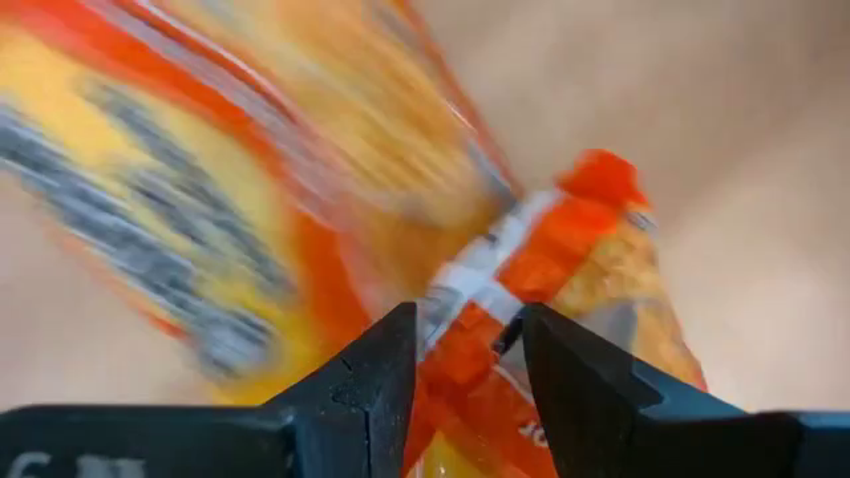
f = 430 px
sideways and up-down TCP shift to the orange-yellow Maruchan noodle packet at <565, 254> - Right 2.5 cm; up 1.5 cm
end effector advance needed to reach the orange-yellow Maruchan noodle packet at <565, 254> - 0.8 cm
